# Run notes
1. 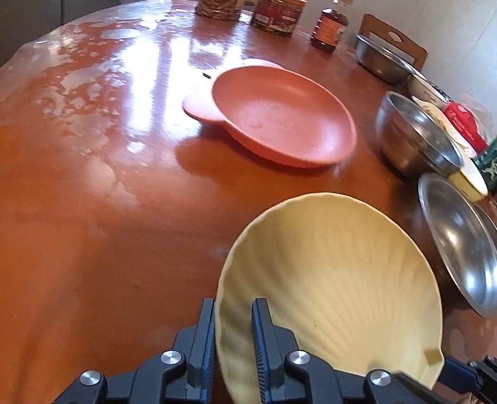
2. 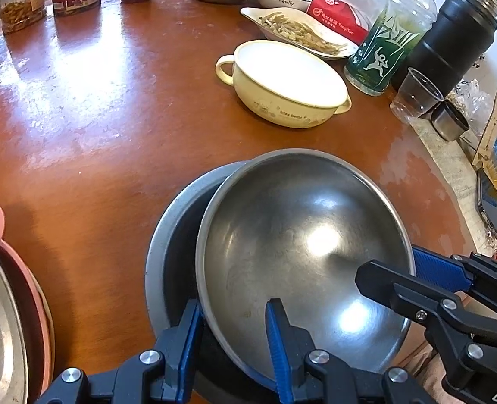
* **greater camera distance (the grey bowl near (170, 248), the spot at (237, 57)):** spot at (237, 57)
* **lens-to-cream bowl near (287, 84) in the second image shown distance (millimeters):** 212
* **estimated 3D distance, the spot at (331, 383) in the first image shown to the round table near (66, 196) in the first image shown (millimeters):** 168
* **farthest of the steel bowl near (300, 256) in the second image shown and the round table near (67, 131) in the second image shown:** round table
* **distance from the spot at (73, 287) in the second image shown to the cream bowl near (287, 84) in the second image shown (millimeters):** 224
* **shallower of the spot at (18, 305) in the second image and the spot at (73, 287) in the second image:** spot at (18, 305) in the second image
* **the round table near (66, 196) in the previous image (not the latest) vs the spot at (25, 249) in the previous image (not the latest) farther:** round table near (66, 196) in the previous image (not the latest)
